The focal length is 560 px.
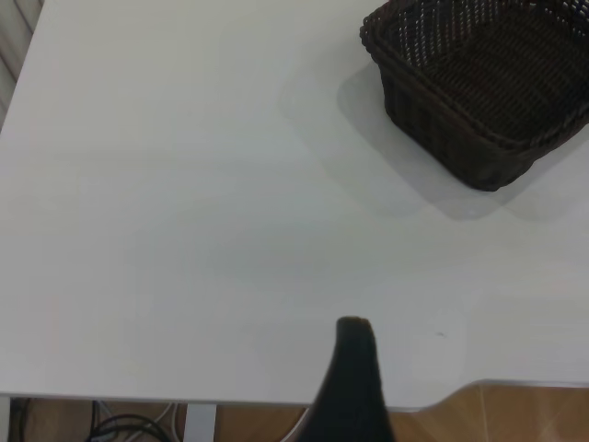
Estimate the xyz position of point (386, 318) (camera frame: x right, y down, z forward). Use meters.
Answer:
(0.073, 0.077, 0.481)

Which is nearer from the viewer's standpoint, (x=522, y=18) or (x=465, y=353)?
(x=465, y=353)

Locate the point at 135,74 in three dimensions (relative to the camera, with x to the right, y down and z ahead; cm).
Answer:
(-17.1, -16.0, 58.9)

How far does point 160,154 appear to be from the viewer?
54.7 centimetres

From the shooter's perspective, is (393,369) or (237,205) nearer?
(393,369)

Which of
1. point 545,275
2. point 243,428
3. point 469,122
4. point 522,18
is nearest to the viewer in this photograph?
point 469,122

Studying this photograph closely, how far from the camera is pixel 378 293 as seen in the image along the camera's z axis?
49.1 cm

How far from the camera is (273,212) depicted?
523mm

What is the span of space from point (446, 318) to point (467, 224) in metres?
0.095

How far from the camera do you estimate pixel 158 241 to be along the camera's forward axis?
0.506m

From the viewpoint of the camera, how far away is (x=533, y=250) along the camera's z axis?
0.513m

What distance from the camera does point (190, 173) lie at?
539 millimetres

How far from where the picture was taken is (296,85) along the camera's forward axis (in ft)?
1.935

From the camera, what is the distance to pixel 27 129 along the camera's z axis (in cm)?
55.5

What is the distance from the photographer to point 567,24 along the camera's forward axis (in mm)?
604

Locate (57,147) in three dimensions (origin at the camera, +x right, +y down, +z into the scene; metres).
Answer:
(-0.234, -0.077, 0.546)

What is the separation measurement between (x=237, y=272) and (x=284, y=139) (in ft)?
0.483

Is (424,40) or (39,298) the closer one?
(39,298)

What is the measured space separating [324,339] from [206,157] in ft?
0.688

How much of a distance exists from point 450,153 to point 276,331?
222mm

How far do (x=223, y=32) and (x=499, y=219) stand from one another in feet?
1.150

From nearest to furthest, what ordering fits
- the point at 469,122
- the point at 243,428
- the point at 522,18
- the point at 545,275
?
the point at 469,122
the point at 545,275
the point at 522,18
the point at 243,428

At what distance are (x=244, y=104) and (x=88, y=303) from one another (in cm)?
24.6
